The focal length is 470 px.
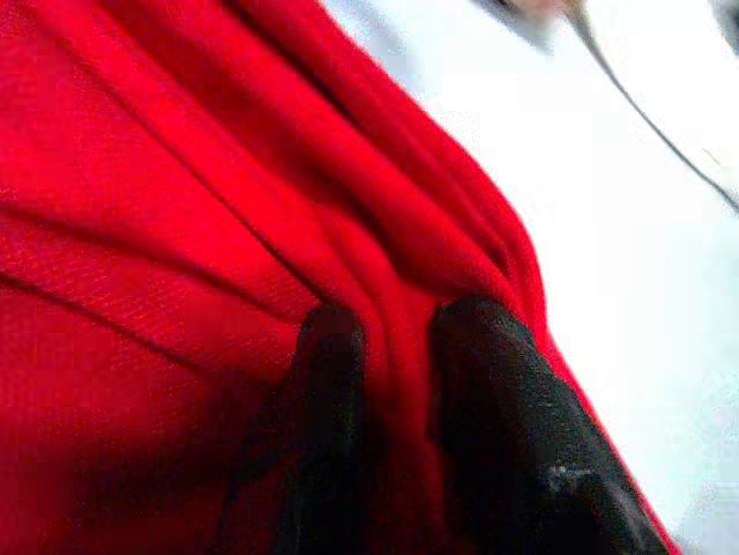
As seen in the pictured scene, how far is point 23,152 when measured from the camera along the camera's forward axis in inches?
2.75

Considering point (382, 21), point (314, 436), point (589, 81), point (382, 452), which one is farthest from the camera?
point (589, 81)

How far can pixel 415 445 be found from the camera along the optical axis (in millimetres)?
83

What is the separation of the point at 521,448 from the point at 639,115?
315 millimetres

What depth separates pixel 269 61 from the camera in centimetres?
8.7

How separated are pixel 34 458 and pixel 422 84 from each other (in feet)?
0.467

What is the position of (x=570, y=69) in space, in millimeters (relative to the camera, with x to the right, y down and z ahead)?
(110, -109, 249)

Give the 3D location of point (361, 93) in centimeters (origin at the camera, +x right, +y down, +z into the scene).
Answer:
(-0.1, -3.6, 9.2)

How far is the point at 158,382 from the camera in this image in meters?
0.076

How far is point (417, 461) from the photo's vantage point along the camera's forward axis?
0.264 feet

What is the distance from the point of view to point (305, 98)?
0.089 metres

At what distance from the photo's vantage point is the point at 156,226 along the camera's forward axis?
0.255ft

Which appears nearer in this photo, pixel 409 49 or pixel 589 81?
pixel 409 49

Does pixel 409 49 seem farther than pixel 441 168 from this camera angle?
Yes

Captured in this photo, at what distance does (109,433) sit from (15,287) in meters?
0.026

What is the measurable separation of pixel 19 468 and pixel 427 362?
0.218 ft

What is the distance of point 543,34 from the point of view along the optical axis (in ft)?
0.773

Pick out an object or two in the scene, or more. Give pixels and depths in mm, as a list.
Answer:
- red shirt [173,230]: 79 mm
